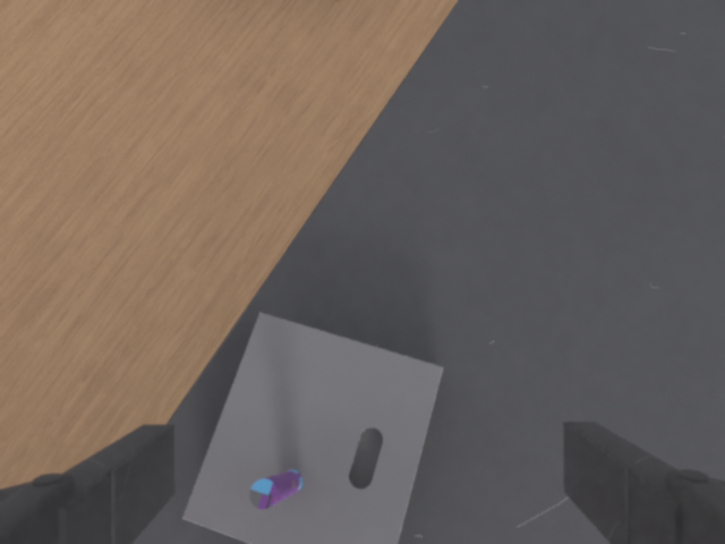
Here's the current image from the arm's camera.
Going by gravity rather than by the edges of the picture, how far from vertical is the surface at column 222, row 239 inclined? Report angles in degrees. 90 degrees
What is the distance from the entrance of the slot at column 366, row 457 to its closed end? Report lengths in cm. 0.7 cm
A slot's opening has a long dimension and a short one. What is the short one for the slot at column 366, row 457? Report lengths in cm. 0.9 cm
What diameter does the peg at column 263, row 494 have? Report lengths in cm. 0.9 cm
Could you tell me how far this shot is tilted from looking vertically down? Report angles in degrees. 18 degrees
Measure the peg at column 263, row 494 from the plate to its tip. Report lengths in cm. 4.6 cm
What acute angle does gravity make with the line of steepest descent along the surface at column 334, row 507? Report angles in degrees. 90 degrees
